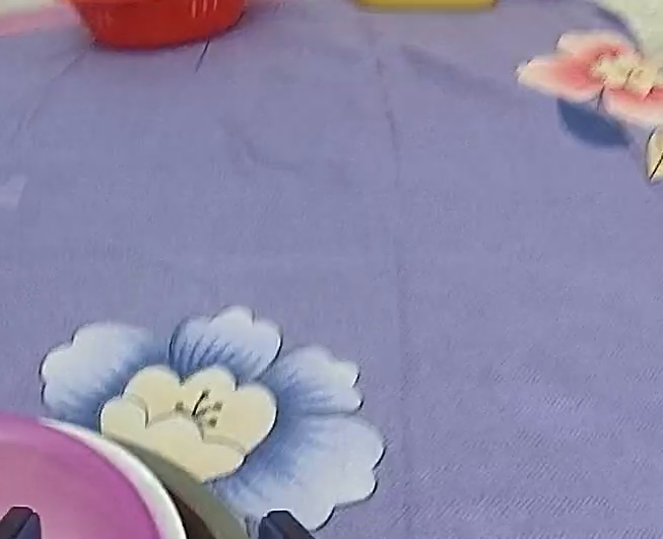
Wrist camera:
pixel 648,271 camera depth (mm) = 335
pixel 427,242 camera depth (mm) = 360
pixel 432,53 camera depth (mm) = 561
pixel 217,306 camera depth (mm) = 328
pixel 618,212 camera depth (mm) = 374
